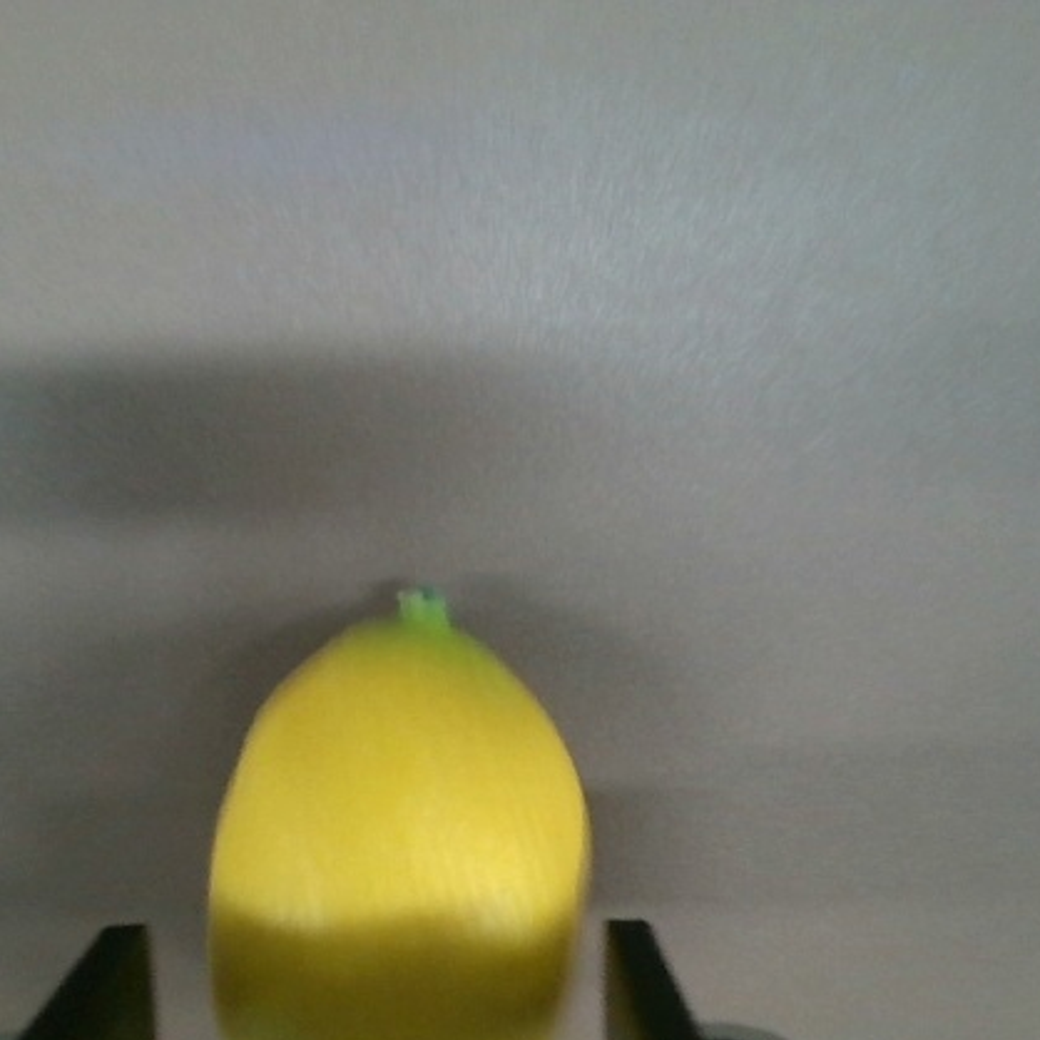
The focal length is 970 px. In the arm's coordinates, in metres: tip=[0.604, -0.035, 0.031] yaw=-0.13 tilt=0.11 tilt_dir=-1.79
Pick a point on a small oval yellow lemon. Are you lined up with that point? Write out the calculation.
Small oval yellow lemon: at (399, 882)
Where the gripper would land: (377, 951)
Error right in the image ≈ 0.005 m
Error up in the image ≈ 0.023 m
Image right, in the arm's axes = (cos(yaw), sin(yaw)) = (cos(-0.13), sin(-0.13)) = (0.992, -0.130)
Image up, in the arm's axes = (-sin(yaw), cos(yaw)) = (0.130, 0.992)
Move = error right × image right + error up × image up = 0.005 × (0.992, -0.130) + 0.023 × (0.130, 0.992) = (0.008, 0.022) m
Target = tip + move = (0.604, -0.035) + (0.008, 0.022) = (0.612, -0.013) m
Distance to move = √(0.008² + 0.022²) = 0.023 m
Lined up (within 0.02 m)? 0.023 ≥ 0.02, so no
